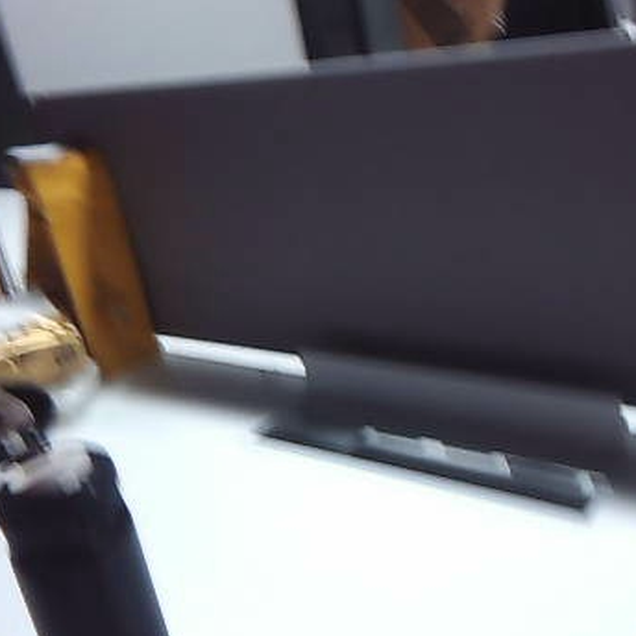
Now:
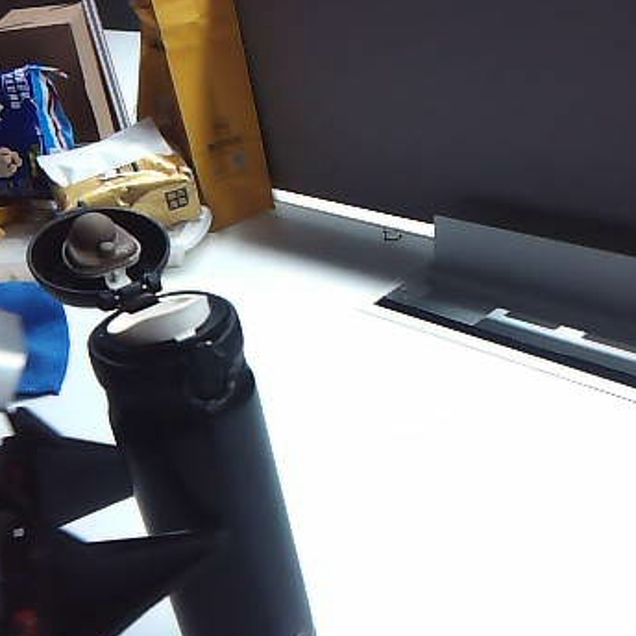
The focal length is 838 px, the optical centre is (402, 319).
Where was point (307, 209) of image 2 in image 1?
[190, 353]
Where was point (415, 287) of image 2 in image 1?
[290, 416]
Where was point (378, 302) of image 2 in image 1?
[258, 432]
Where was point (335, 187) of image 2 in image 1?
[213, 331]
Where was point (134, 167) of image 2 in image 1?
[22, 329]
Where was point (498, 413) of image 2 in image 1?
[361, 521]
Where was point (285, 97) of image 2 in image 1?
[162, 255]
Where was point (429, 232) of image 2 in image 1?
[298, 363]
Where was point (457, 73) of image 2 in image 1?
[309, 230]
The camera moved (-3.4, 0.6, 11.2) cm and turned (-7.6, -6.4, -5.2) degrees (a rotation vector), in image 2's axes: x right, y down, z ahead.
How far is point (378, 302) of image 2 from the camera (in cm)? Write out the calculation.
In image 1: (258, 432)
Lens distortion: small
Corrected for the turn = (258, 432) rotated by (7.6, 6.4, 5.2) degrees = (349, 310)
Parallax in x = 349 - 378 = -29 px
Pixels from centre = 349 - 402 = -53 px
Depth = (focal length · move right - pixels from centre · move ahead) / parallax = (838 · (-3.4) - (-53) · 11.2) / (-29) = (-2849.2 - (-593.6)) / (-29) = -2255.6 / (-29) = 77.8 cm
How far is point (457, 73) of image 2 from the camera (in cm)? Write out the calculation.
In image 1: (309, 230)
Lens distortion: small
Corrected for the turn = (309, 230) rotated by (7.6, 6.4, 5.2) degrees = (416, 112)
Parallax in x = 416 - 457 = -41 px
Pixels from centre = 416 - 402 = 14 px
Depth = (focal length · move right - pixels from centre · move ahead) / parallax = (838 · (-3.4) - 14 · 11.2) / (-41) = (-2849.2 - 156.8) / (-41) = -3006 / (-41) = 73.3 cm
